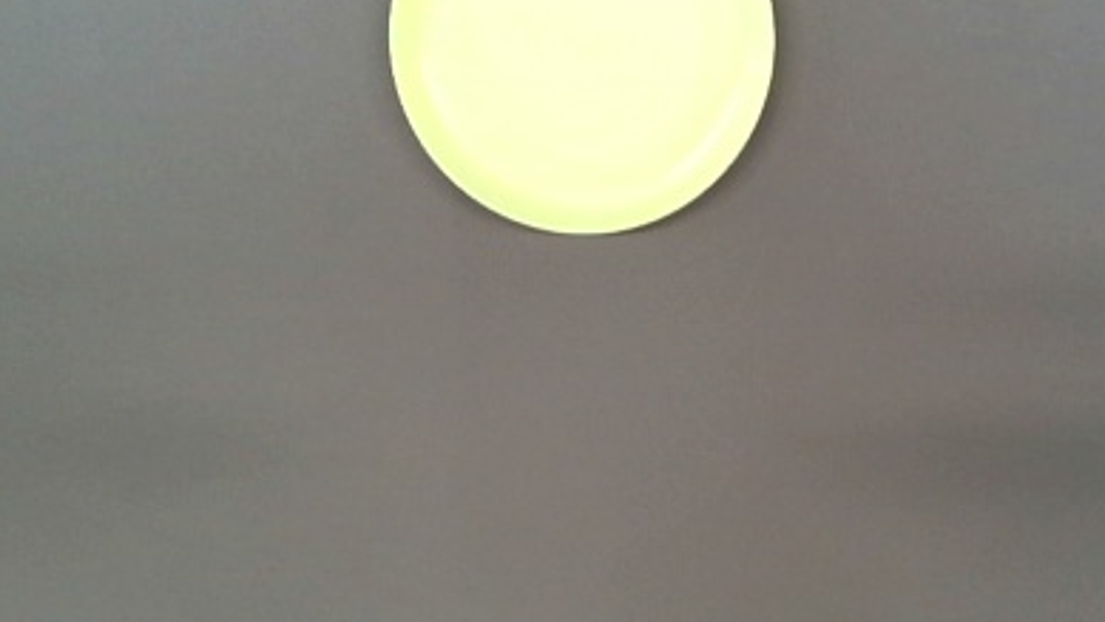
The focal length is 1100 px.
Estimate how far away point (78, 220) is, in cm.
57.1
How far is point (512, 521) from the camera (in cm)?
60.9
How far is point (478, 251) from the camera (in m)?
0.572
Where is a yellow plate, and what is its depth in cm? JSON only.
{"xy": [586, 35], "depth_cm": 54.0}
